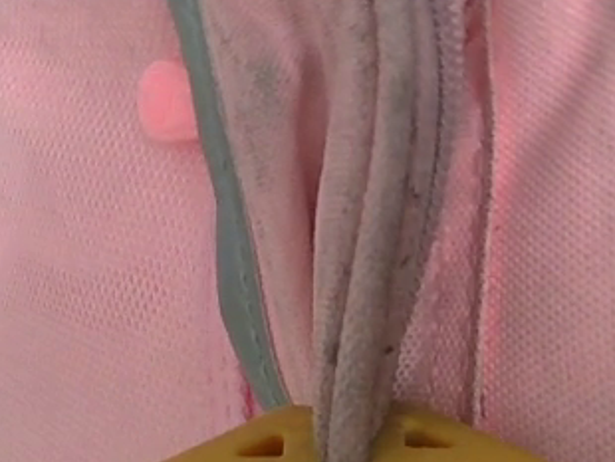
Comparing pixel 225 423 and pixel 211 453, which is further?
pixel 225 423

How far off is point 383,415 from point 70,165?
82 mm

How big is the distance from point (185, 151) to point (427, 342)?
0.053 meters

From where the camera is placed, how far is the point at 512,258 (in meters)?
0.092

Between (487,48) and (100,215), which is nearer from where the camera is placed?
(487,48)

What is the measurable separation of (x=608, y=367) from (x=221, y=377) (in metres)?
0.061

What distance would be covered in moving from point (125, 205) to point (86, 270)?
0.015 metres

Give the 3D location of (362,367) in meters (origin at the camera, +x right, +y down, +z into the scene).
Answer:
(0.006, 0.014, 0.081)

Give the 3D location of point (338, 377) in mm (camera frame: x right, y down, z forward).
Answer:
(3, 15, 82)

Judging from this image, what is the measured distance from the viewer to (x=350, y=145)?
0.279ft

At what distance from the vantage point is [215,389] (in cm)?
12.4

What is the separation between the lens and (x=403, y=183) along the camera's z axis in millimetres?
82

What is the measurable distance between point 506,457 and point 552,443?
1.4cm

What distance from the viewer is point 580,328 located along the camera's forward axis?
87 mm

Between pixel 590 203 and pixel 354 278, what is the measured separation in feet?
0.093

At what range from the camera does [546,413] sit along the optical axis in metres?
0.088

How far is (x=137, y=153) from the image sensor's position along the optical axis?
0.426ft

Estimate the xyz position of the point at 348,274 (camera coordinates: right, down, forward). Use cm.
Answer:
(0.4, 0.5, 8.4)

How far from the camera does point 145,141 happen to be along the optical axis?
0.128 metres

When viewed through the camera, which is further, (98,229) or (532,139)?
(98,229)

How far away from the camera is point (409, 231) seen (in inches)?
3.25
